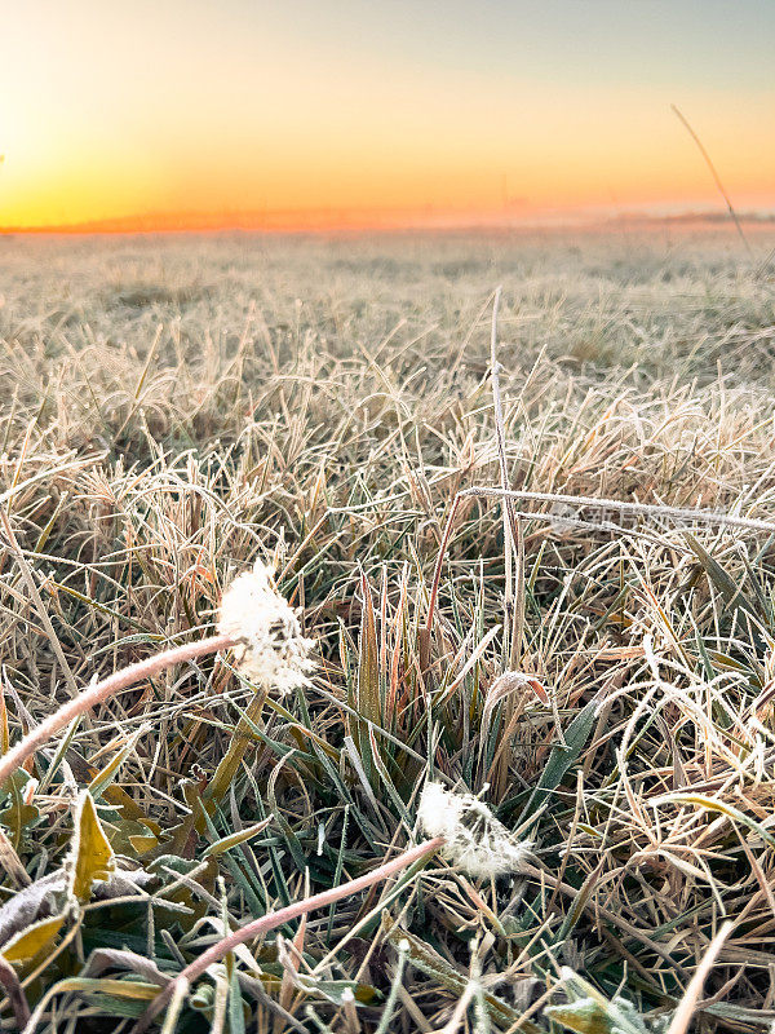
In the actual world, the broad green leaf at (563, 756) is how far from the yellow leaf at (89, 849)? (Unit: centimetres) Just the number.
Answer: 14.3
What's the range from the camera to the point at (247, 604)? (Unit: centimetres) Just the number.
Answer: 20.9
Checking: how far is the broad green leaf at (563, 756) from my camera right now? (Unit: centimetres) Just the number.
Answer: 29.6
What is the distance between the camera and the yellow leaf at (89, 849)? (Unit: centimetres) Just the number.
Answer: 22.0
